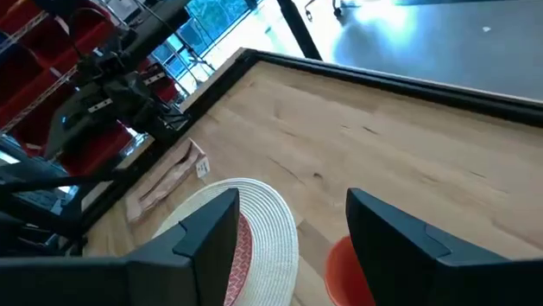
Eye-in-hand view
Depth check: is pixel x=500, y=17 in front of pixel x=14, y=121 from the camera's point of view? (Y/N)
Y
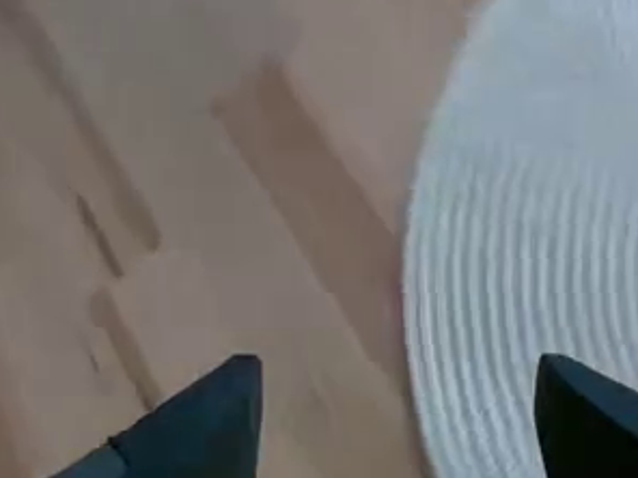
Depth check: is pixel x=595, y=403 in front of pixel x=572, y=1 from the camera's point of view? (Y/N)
Y
